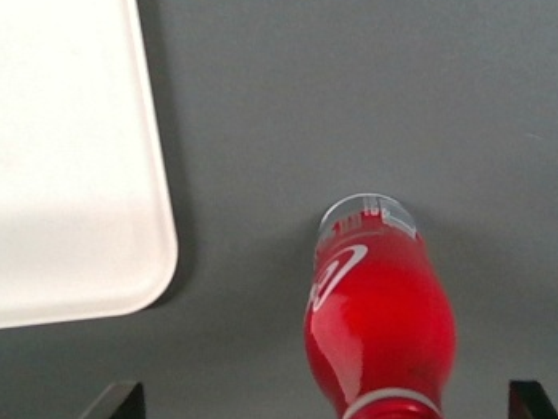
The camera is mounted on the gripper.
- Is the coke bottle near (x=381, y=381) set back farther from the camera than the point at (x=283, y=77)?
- Nope
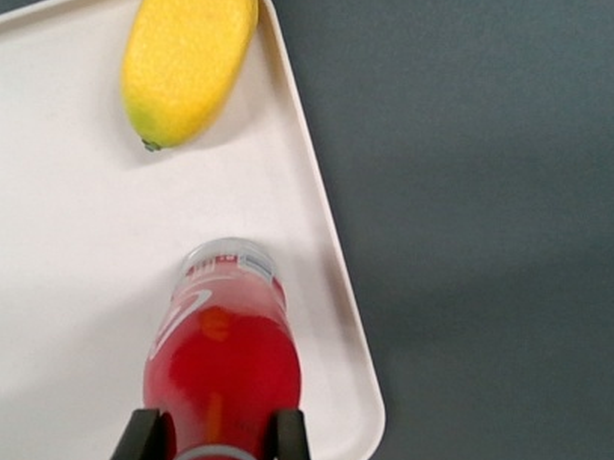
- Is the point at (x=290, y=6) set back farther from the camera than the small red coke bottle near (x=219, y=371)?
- Yep
